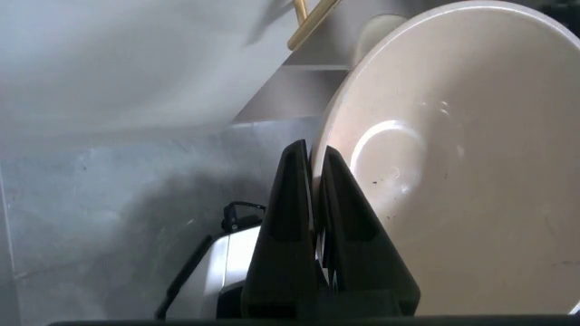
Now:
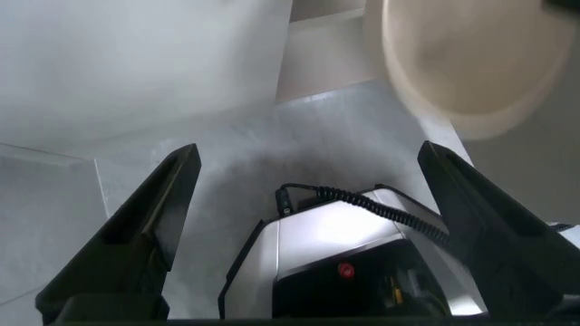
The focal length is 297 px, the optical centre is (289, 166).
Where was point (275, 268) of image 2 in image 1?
[221, 281]
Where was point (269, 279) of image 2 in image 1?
[215, 292]
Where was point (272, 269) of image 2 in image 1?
[218, 282]
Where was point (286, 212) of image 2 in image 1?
[234, 228]
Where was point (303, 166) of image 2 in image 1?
[239, 185]
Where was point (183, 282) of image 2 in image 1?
[100, 302]
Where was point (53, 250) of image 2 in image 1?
out of view
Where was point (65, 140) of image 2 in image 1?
out of view
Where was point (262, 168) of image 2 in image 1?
[200, 185]
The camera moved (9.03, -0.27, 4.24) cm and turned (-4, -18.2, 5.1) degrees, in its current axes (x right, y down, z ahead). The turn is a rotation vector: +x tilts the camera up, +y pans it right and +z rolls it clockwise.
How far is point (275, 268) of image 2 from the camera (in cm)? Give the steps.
Match in image 1: (221, 281)
Lens distortion: small
Corrected for the turn = (221, 281) rotated by (4, 18.2, -5.1) degrees = (326, 257)
Shift in x = 326 - 275 = 51 px
Pixels from centre = 326 - 289 = 37 px
Depth = (focal length * move right - pixels from centre * move ahead) / shift = (297 * 9.03 - 37 * 4.24) / 51 = (2681.91 - 156.88) / 51 = 2525.03 / 51 = 49.5 cm
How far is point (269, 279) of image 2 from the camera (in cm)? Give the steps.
Match in image 1: (215, 292)
Lens distortion: small
Corrected for the turn = (215, 292) rotated by (4, 18.2, -5.1) degrees = (321, 267)
Shift in x = 321 - 269 = 52 px
Pixels from centre = 321 - 289 = 32 px
Depth = (focal length * move right - pixels from centre * move ahead) / shift = (297 * 9.03 - 32 * 4.24) / 52 = (2681.91 - 135.68) / 52 = 2546.23 / 52 = 49.0 cm
